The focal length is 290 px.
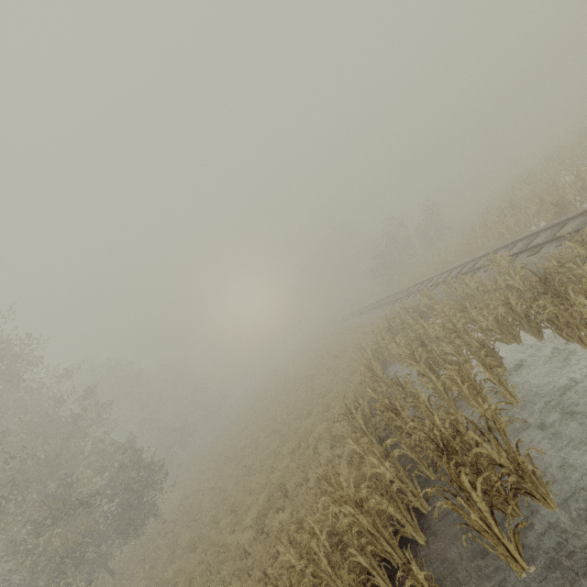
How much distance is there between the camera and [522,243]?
13914 mm

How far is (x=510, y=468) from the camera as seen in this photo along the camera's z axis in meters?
4.69

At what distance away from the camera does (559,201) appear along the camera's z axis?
14766 mm

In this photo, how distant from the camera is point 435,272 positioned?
24.1 meters

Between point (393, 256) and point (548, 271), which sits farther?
point (393, 256)

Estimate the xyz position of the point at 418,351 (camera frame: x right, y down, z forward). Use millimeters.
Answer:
(4222, 1964, 9898)

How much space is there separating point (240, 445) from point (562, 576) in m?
22.8

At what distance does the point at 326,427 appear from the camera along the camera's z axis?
1273cm

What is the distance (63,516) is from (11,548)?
73.9 inches

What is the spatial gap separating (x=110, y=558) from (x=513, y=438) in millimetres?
21929

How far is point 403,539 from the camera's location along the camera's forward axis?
6.19 metres

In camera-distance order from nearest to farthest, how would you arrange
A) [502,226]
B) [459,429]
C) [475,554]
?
[475,554] → [459,429] → [502,226]

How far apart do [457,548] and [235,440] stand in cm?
2429

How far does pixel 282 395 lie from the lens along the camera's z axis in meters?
29.3

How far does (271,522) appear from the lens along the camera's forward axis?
397 inches

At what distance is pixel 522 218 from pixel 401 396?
50.3ft

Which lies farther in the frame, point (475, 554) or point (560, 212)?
point (560, 212)

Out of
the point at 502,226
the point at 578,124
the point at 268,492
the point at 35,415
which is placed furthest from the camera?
the point at 578,124

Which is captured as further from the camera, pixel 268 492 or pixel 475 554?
pixel 268 492

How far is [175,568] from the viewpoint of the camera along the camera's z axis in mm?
12266

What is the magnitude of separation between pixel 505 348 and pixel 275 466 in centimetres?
1127

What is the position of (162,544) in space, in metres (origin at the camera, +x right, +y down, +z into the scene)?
(-6.95, 13.35, 15.62)
